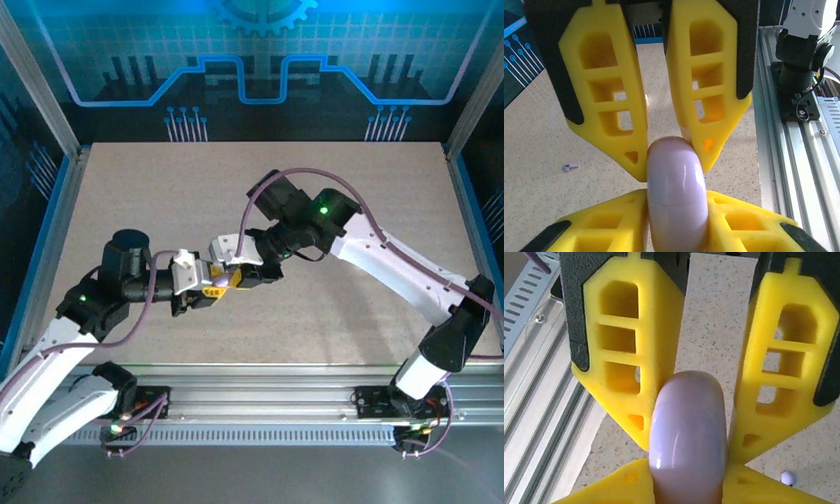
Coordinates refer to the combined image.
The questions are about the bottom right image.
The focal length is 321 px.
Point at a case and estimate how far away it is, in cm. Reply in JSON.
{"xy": [686, 399], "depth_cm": 8.4}
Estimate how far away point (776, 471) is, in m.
0.35
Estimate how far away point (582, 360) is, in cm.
9.1
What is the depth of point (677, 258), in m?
0.10
